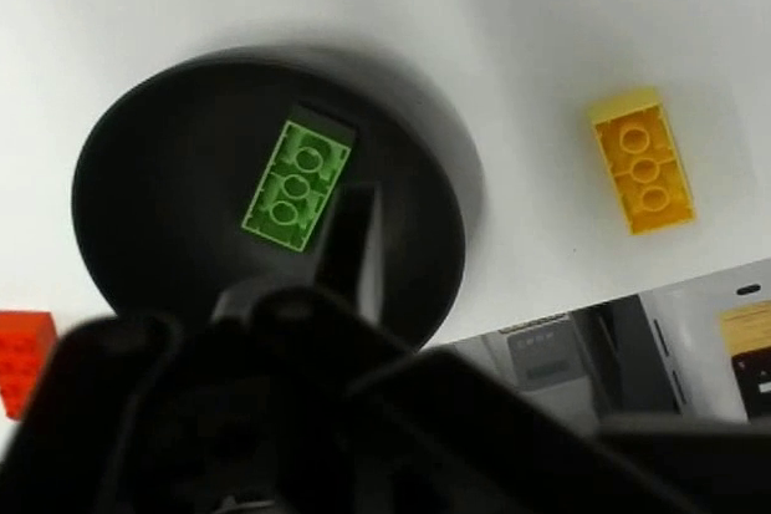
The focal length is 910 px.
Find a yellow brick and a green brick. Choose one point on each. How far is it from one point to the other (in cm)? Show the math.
Yellow brick: at (643, 169), depth ~ 42.4 cm
Green brick: at (299, 181), depth ~ 43.5 cm
Gap across the image ~ 16.2 cm
Depth gap = 43.5 - 42.4 = 1.1 cm
Distance = sqrt(gap across the image**2 + depth gap**2) = sqrt(16.2**2 + 1.1**2) = 16.2 cm
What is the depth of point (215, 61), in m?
0.380
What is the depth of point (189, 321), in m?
0.439
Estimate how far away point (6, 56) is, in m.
0.434
